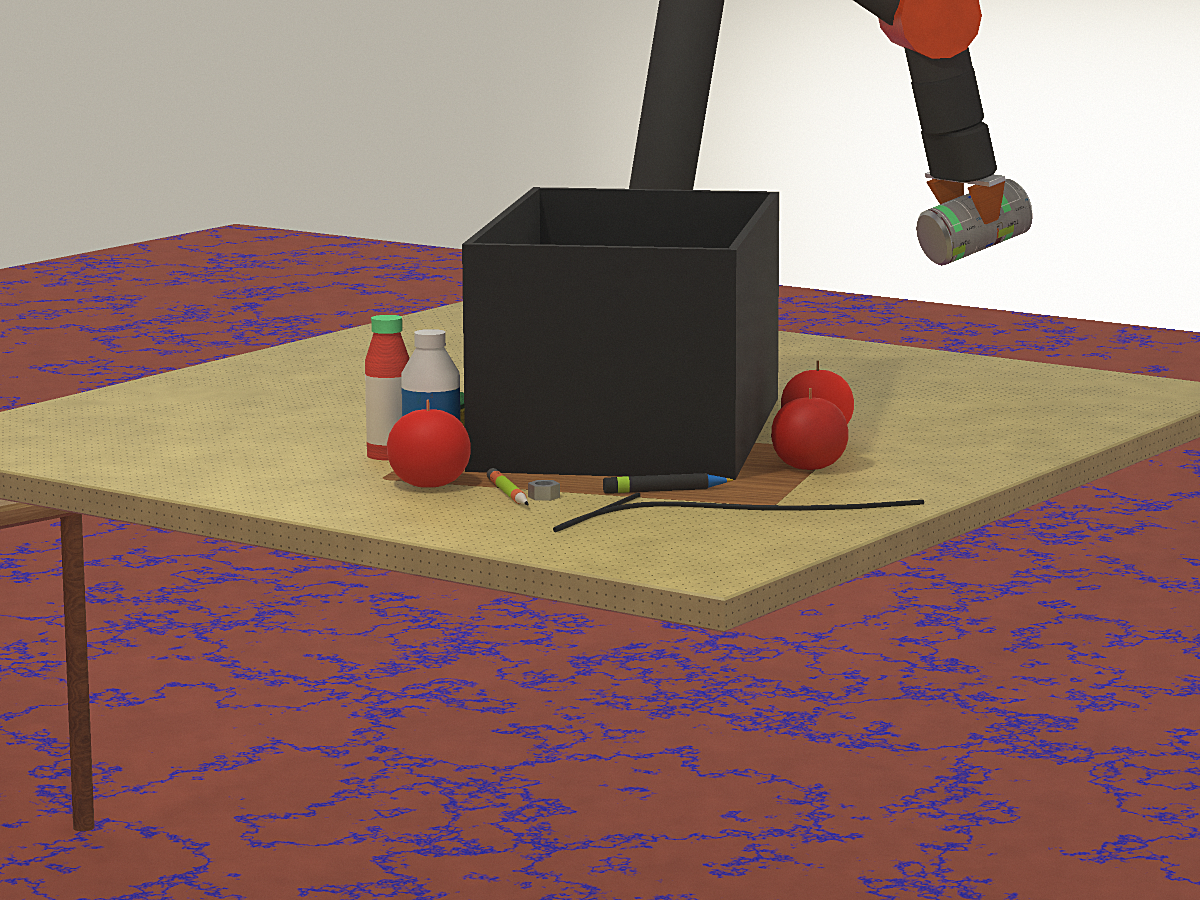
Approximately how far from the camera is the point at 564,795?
4.549m

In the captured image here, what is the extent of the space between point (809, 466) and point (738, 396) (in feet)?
0.317

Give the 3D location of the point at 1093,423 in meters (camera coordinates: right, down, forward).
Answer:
(0.501, -0.027, 3.397)

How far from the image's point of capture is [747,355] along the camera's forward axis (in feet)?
10.588

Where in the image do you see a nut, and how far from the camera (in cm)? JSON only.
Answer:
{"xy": [544, 490], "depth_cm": 308.0}

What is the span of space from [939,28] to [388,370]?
83.1 centimetres

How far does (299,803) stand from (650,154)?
124.8 cm

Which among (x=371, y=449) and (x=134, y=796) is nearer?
(x=371, y=449)

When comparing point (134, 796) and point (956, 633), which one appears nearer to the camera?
point (134, 796)

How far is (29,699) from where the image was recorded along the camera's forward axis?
5000 millimetres

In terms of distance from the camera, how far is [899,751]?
15.523ft

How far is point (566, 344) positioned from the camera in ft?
10.351

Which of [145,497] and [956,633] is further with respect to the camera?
[956,633]

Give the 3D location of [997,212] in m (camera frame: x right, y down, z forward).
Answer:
(0.448, -0.268, 3.768)

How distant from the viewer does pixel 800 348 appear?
379.6 cm

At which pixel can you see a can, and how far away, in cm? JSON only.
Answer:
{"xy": [967, 228], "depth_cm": 375.8}

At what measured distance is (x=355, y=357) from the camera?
3.758 metres

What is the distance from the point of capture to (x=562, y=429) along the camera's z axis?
10.412 feet

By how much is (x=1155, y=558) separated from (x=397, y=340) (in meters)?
2.813
